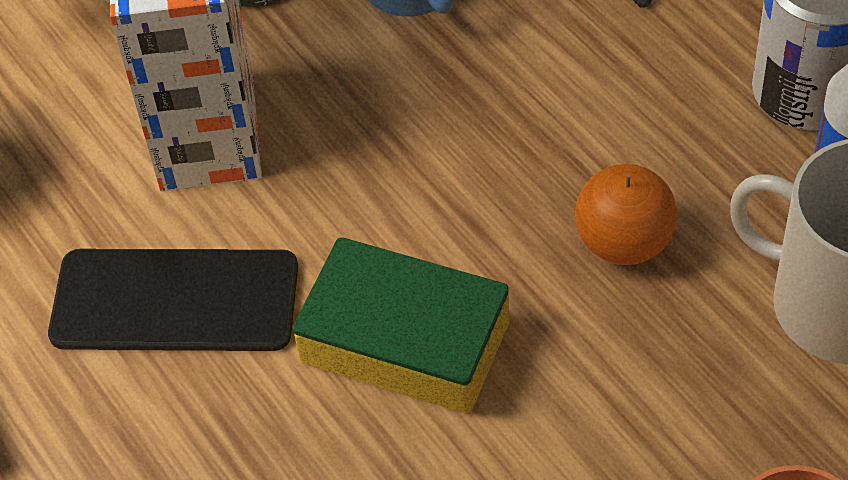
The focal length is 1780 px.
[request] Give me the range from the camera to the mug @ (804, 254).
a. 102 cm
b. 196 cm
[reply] a
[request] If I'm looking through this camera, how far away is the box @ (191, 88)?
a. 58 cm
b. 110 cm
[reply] b
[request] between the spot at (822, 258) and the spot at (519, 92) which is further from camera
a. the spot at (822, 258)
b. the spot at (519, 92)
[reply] b
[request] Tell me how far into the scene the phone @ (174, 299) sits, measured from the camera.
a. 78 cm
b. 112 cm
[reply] b
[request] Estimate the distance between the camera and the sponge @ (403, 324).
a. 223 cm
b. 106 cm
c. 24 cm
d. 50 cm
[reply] b
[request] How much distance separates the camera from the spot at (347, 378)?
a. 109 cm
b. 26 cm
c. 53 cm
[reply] a
